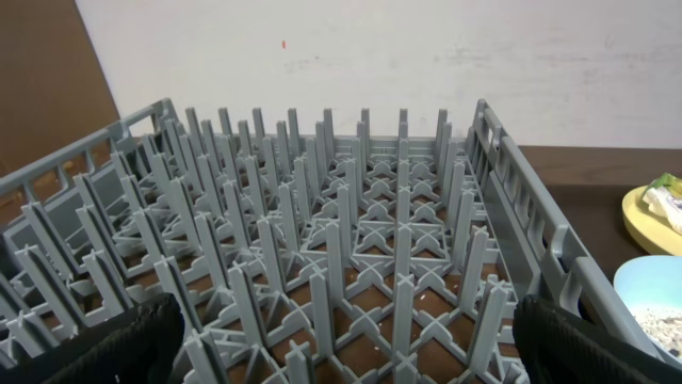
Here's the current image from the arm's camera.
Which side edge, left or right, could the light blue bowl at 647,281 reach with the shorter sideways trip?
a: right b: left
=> a
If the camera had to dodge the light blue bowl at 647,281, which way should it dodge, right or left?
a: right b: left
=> b
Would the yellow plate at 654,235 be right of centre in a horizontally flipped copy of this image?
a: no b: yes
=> a
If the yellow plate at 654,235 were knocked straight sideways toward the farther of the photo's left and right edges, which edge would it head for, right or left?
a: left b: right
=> a
